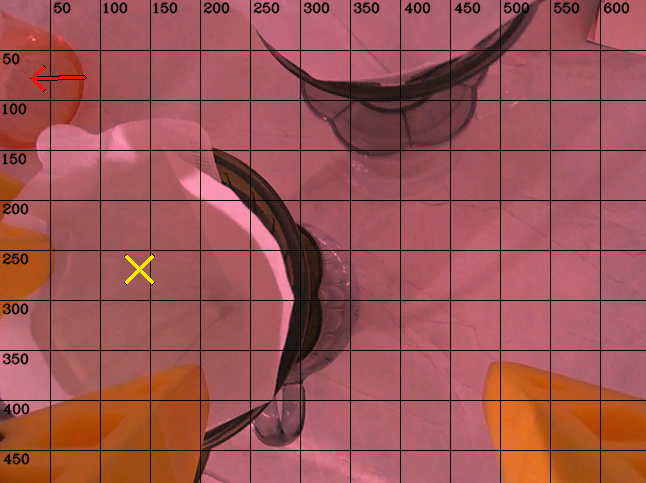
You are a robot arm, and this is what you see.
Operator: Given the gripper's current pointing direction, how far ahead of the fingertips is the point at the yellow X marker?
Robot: 77 mm
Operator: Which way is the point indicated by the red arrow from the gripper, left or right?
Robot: Left
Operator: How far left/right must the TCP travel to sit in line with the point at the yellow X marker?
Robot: Left by 82 mm
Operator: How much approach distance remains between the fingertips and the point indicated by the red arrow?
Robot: 319 mm
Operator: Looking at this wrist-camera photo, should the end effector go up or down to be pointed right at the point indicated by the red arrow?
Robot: Up
